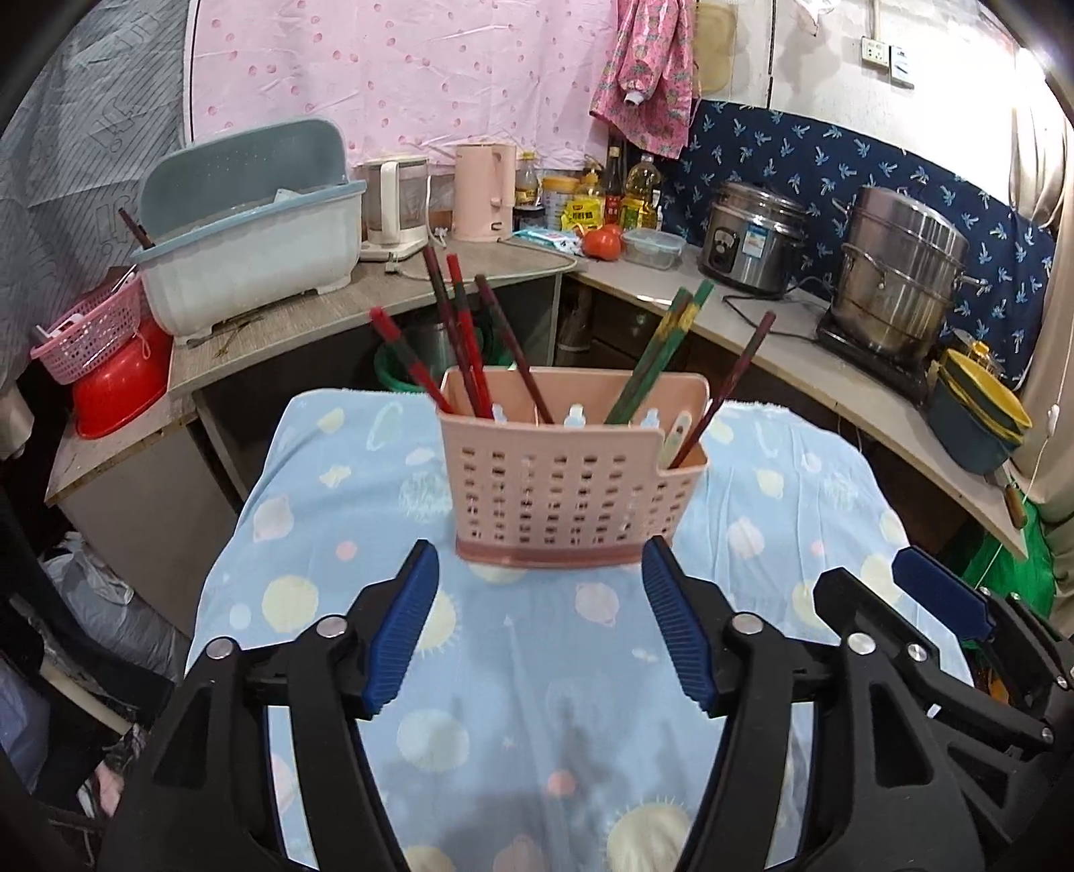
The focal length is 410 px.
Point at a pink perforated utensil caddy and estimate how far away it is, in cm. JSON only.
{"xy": [550, 495], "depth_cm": 27.5}
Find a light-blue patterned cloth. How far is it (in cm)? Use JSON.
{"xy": [542, 737], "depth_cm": 21.9}
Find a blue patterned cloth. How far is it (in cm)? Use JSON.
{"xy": [811, 161], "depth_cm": 75.0}
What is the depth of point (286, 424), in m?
0.428
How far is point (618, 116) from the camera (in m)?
0.929
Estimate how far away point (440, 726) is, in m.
0.219
